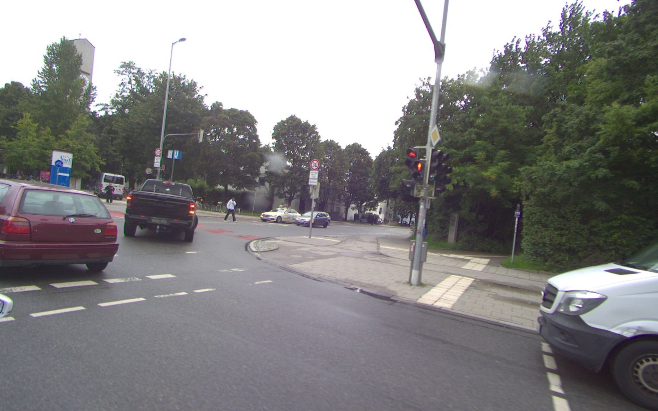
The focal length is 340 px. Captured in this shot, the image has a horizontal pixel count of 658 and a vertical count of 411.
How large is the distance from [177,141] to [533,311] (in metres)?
40.6

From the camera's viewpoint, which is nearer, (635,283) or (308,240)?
(635,283)

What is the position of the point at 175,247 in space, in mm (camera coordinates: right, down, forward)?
(-4606, 929, 10030)

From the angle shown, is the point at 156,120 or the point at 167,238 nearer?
the point at 167,238

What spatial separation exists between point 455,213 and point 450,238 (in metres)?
1.49

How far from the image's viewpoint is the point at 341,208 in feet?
220

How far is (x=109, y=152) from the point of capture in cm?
4745

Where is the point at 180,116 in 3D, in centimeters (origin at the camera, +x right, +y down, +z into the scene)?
(-1746, -1105, 3941)

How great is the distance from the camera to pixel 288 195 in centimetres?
5170

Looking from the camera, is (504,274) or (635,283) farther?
(504,274)

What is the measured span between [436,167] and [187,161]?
121 feet

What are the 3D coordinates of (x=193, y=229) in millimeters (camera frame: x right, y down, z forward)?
(-4638, 495, 11408)

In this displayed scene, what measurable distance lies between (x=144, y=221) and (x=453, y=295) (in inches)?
351

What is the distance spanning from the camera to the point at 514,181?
17.8 m

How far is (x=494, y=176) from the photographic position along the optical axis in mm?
16233

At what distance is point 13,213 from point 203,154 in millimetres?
35482

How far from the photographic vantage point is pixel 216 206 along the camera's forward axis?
42436 mm

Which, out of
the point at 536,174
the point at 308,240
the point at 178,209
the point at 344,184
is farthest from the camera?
the point at 344,184

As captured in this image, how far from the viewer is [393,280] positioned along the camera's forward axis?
887 centimetres

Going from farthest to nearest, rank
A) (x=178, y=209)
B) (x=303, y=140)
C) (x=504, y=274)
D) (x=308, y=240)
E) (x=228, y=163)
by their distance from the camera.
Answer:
(x=303, y=140) → (x=228, y=163) → (x=308, y=240) → (x=504, y=274) → (x=178, y=209)

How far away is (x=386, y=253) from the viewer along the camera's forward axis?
14890mm

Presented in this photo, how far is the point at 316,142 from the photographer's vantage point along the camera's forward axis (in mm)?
46388

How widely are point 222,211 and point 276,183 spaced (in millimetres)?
7995
